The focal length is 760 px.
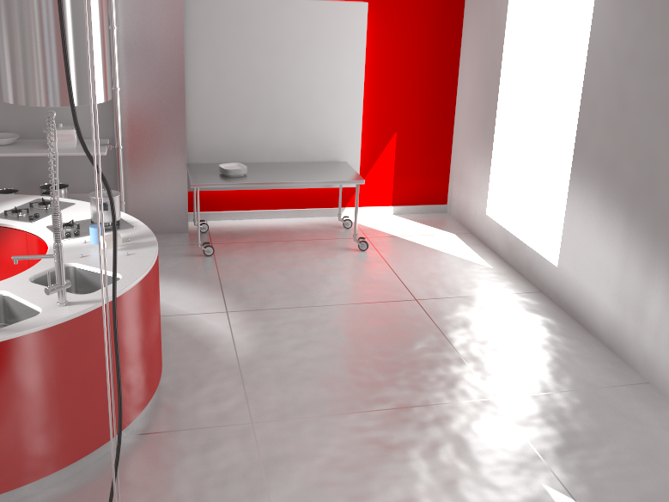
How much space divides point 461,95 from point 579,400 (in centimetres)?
396

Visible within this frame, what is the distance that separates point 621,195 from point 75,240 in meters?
3.57

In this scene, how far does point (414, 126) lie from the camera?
312 inches

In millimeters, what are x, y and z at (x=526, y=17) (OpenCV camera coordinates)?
(1734, -2101, 6740)

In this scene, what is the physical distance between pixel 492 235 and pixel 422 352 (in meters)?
2.30

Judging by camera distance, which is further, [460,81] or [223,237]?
[460,81]

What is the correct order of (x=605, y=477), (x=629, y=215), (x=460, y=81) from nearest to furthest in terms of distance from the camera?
(x=605, y=477), (x=629, y=215), (x=460, y=81)

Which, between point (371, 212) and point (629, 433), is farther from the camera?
point (371, 212)

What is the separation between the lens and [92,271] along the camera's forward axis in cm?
419

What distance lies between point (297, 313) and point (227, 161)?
84.5 inches

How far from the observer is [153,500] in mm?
3759

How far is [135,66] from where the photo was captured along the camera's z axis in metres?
6.74

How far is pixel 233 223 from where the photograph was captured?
7.73 m

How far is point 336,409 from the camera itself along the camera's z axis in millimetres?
4564

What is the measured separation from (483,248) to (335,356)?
8.69 feet

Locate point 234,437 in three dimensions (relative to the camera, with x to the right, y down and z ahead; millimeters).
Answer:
(-549, 1025, 4270)

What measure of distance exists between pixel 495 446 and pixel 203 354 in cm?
201

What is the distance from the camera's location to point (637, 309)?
5060 mm

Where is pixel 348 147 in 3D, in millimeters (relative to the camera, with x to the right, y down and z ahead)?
(137, -1028, 7527)

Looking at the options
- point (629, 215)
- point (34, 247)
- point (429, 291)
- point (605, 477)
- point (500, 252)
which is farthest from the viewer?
point (500, 252)

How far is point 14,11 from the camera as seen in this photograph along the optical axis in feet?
13.8

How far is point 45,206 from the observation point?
5.11 m
